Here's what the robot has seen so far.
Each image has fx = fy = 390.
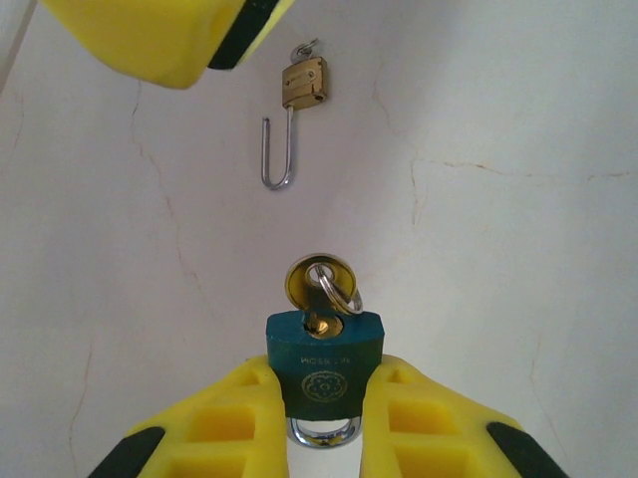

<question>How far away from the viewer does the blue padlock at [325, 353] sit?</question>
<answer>About 7.8 cm.</answer>
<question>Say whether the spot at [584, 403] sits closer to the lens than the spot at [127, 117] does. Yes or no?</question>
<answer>Yes.</answer>
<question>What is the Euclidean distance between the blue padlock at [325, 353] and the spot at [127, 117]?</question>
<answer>About 32.4 cm.</answer>
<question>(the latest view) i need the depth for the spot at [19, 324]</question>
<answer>About 33.7 cm.</answer>
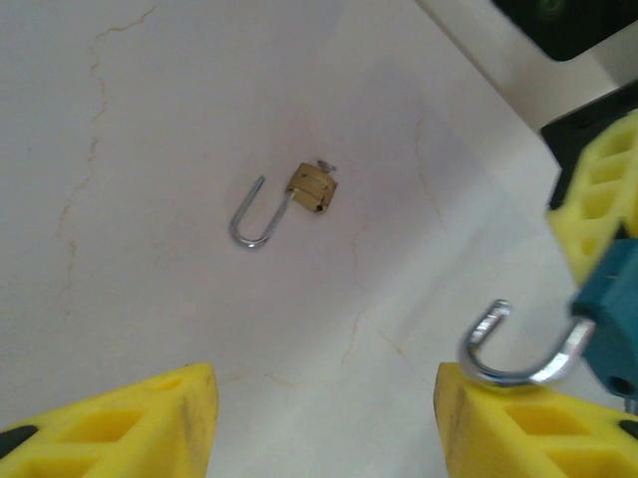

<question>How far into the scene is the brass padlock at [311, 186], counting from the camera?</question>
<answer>About 25.8 cm.</answer>
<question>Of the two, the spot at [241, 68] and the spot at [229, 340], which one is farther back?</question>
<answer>The spot at [241, 68].</answer>
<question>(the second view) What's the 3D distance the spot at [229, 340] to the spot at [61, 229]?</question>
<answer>About 9.4 cm.</answer>
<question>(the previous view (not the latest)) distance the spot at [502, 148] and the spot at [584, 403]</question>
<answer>About 12.0 cm.</answer>
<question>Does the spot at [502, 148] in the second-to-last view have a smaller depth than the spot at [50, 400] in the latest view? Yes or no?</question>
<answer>No.</answer>
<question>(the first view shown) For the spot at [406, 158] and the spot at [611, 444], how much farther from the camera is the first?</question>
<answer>About 6.0 cm.</answer>
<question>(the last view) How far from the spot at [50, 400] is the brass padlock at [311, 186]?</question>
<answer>About 17.6 cm.</answer>
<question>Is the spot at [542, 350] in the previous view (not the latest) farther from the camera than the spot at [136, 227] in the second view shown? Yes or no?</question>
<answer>No.</answer>
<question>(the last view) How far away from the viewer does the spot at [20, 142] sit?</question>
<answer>About 19.0 cm.</answer>
